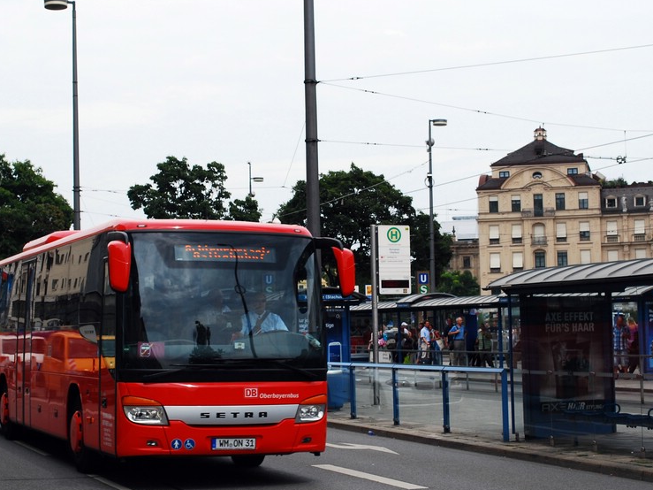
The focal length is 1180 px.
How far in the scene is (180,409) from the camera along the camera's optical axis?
40.7ft

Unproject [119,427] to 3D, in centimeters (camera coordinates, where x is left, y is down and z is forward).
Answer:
(219, 193, 1241)

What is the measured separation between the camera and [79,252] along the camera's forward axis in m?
14.8

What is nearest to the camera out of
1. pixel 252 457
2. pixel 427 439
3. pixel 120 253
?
pixel 120 253

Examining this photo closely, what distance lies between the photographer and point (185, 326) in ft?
41.6

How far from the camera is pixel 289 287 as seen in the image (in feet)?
43.4

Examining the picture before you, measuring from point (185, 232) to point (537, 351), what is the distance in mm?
6076

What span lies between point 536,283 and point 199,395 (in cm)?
573

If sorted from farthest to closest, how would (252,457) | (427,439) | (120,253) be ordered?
(427,439) > (252,457) > (120,253)

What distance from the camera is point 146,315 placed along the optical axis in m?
12.6

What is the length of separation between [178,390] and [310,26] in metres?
10.5

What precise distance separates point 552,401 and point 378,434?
3.96m

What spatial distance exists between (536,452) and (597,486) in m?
2.68

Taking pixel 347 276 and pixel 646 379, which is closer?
pixel 347 276

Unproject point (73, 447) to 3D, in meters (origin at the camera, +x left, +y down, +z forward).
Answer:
(3.11, 2.49, 14.40)

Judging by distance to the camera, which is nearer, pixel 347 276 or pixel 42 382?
pixel 347 276

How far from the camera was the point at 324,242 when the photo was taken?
13637mm

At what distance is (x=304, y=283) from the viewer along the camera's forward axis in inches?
525

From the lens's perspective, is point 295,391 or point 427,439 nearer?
point 295,391

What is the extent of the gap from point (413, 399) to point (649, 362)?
460 cm

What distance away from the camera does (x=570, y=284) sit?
15.5 meters

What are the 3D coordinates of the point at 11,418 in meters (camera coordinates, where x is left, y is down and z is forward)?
(5.07, 2.79, 18.80)

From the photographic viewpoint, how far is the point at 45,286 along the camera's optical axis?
16621 millimetres
